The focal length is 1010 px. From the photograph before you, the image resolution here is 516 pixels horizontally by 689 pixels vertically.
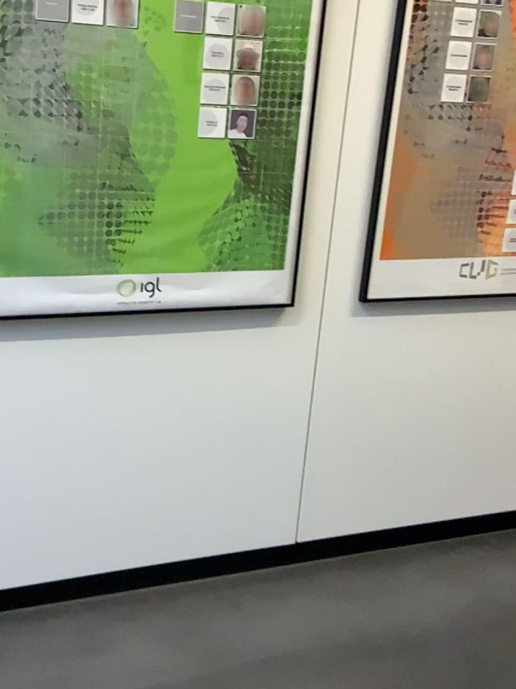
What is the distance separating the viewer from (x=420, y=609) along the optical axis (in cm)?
298

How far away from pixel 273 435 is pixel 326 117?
92 cm

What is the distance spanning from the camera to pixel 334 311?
114 inches

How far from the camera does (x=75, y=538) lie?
2778 mm

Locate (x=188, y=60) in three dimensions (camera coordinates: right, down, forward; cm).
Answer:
(-17, -70, 245)

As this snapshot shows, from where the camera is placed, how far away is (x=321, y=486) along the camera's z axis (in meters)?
3.09

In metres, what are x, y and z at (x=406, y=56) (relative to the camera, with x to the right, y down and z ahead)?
(0.40, -0.78, 2.72)

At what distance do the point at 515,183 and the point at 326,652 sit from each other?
1451 millimetres

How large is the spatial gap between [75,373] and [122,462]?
0.31m

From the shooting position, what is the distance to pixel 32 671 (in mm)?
2518

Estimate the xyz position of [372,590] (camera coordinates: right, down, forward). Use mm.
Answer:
(340, 727, 3050)

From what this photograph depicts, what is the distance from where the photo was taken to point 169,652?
8.71 ft

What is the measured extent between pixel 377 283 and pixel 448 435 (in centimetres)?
63

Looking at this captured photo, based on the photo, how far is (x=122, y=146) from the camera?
2.44 meters

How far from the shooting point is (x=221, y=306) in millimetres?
2722

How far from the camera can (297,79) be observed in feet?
8.49

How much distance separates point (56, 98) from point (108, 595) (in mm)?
1376
